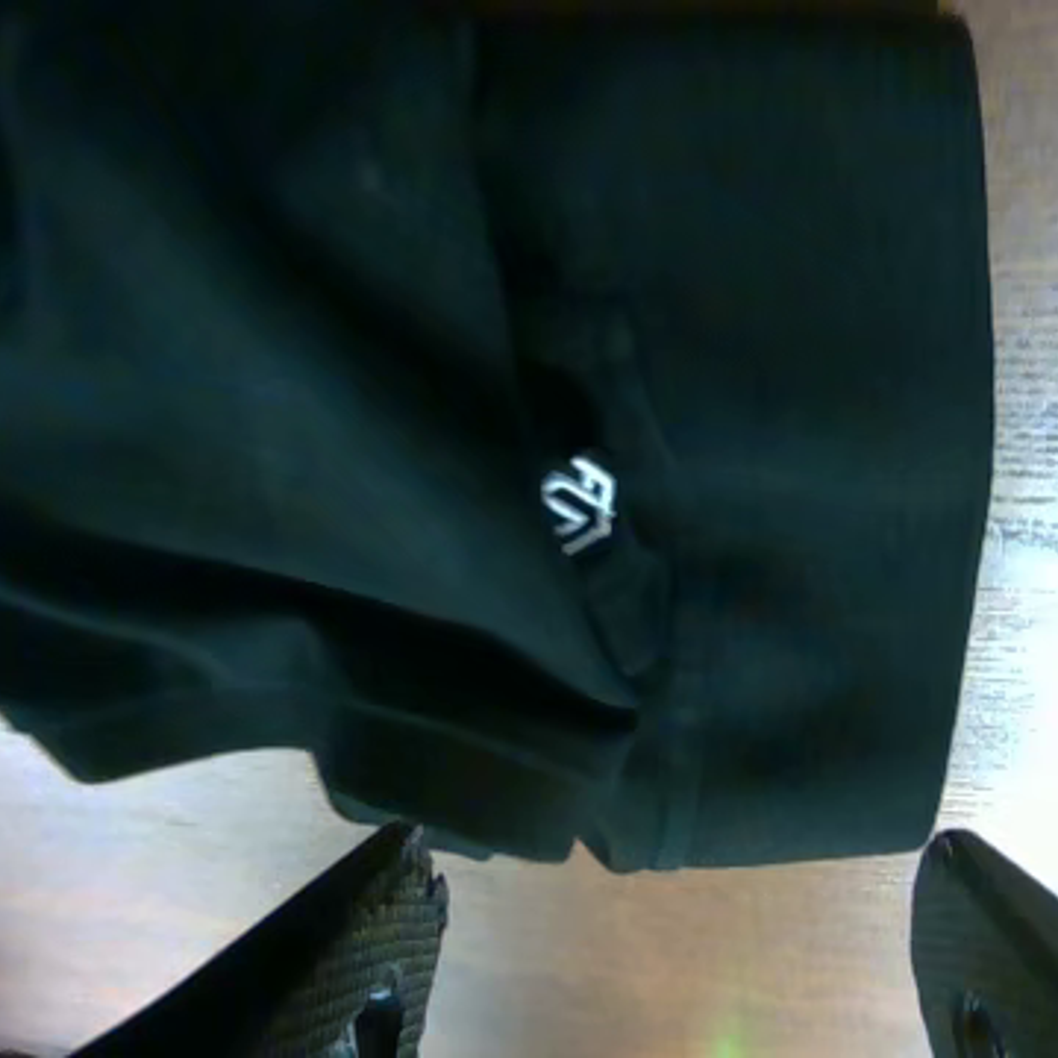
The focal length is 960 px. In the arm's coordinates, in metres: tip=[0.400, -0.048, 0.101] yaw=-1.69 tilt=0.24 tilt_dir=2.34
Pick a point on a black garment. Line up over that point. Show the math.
Black garment: pixel (227, 274)
Where the gripper would land: (754, 433)
Gap right in the image ≈ -0.069 m
Gap up in the image ≈ 0.037 m
Image right, in the arm's axes = (cos(yaw), sin(yaw)) = (cos(-1.69), sin(-1.69)) = (-0.119, -0.993)
Image up, in the arm's axes = (-sin(yaw), cos(yaw)) = (0.993, -0.119)
Move = gap right * image right + gap up * image up = -0.069 * (-0.119, -0.993) + 0.037 * (0.993, -0.119) = (0.045, 0.064) m
Goal = tip + move = (0.400, -0.048) + (0.045, 0.064) = (0.445, 0.016) m
Length of the move = sqrt(0.045^2 + 0.064^2) = 0.078 m
Already lined up (within 0.02 m)? 0.078 >= 0.02, so no
